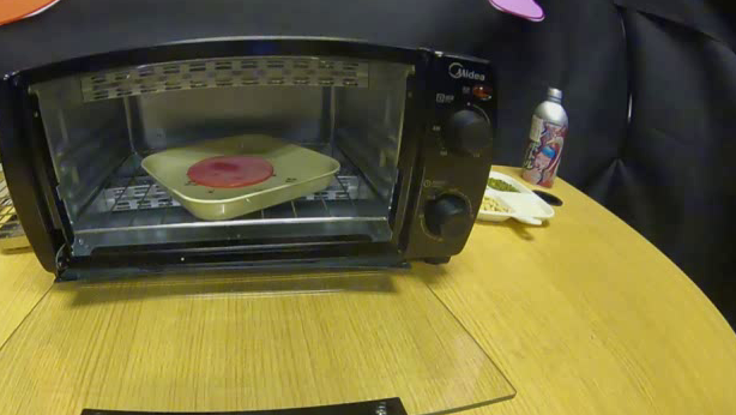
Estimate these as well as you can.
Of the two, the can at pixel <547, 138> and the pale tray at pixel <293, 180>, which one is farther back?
The farther one is the can.
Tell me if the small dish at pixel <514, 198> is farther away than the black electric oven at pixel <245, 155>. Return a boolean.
true
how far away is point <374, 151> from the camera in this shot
Somewhere near 11.8 inches.
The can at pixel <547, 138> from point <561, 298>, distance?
Straight line: 12.7 inches.
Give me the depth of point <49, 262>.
The depth is 7.9 inches.
